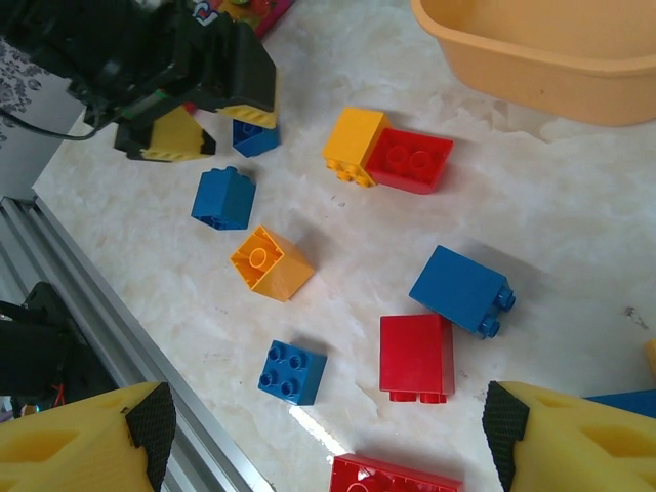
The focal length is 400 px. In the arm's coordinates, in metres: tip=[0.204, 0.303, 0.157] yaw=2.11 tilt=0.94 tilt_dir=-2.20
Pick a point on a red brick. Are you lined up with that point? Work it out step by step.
Red brick: pixel (415, 357)
Where the gripper would land if it went straight down: (460, 408)
Gap right in the picture ≈ -0.012 m
Gap up in the picture ≈ 0.025 m
Picture right, in the arm's axes = (cos(yaw), sin(yaw)) = (cos(2.11), sin(2.11)) = (-0.513, 0.858)
Picture up, in the arm's axes = (-sin(yaw), cos(yaw)) = (-0.858, -0.513)
Move = gap right * picture right + gap up * picture up = -0.012 * (-0.513, 0.858) + 0.025 * (-0.858, -0.513) = (-0.015, -0.023) m
Goal = tip + move = (0.204, 0.303) + (-0.015, -0.023) = (0.189, 0.280) m
Distance to move = sqrt((-0.015)^2 + (-0.023)^2) = 0.027 m
Lined up (within 0.02 m)? 0.027 >= 0.02, so no
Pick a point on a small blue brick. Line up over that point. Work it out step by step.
Small blue brick: pixel (292, 372)
Where the gripper would land if it went straight down: (460, 408)
Gap right in the picture ≈ -0.093 m
Gap up in the picture ≈ 0.022 m
Picture right, in the arm's axes = (cos(yaw), sin(yaw)) = (cos(2.11), sin(2.11)) = (-0.513, 0.858)
Picture up, in the arm's axes = (-sin(yaw), cos(yaw)) = (-0.858, -0.513)
Move = gap right * picture right + gap up * picture up = -0.093 * (-0.513, 0.858) + 0.022 * (-0.858, -0.513) = (0.029, -0.091) m
Goal = tip + move = (0.204, 0.303) + (0.029, -0.091) = (0.233, 0.212) m
Distance to move = sqrt(0.029^2 + (-0.091)^2) = 0.096 m
Lined up already (within 0.02 m)? 0.096 >= 0.02, so no
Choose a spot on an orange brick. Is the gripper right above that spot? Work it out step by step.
Orange brick: pixel (272, 263)
Where the gripper would land if it went straight down: (460, 408)
Gap right in the picture ≈ -0.097 m
Gap up in the picture ≈ 0.086 m
Picture right, in the arm's axes = (cos(yaw), sin(yaw)) = (cos(2.11), sin(2.11)) = (-0.513, 0.858)
Picture up, in the arm's axes = (-sin(yaw), cos(yaw)) = (-0.858, -0.513)
Move = gap right * picture right + gap up * picture up = -0.097 * (-0.513, 0.858) + 0.086 * (-0.858, -0.513) = (-0.024, -0.127) m
Goal = tip + move = (0.204, 0.303) + (-0.024, -0.127) = (0.180, 0.176) m
Distance to move = sqrt((-0.024)^2 + (-0.127)^2) = 0.129 m
Lined up (within 0.02 m)? 0.129 >= 0.02, so no
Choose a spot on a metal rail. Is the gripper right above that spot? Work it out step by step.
Metal rail: pixel (123, 338)
Where the gripper would land if it went straight down: (460, 408)
Gap right in the picture ≈ -0.289 m
Gap up in the picture ≈ 0.062 m
Picture right, in the arm's axes = (cos(yaw), sin(yaw)) = (cos(2.11), sin(2.11)) = (-0.513, 0.858)
Picture up, in the arm's axes = (-sin(yaw), cos(yaw)) = (-0.858, -0.513)
Move = gap right * picture right + gap up * picture up = -0.289 * (-0.513, 0.858) + 0.062 * (-0.858, -0.513) = (0.095, -0.280) m
Goal = tip + move = (0.204, 0.303) + (0.095, -0.280) = (0.299, 0.023) m
Distance to move = sqrt(0.095^2 + (-0.280)^2) = 0.296 m
Lined up (within 0.02 m)? 0.296 >= 0.02, so no
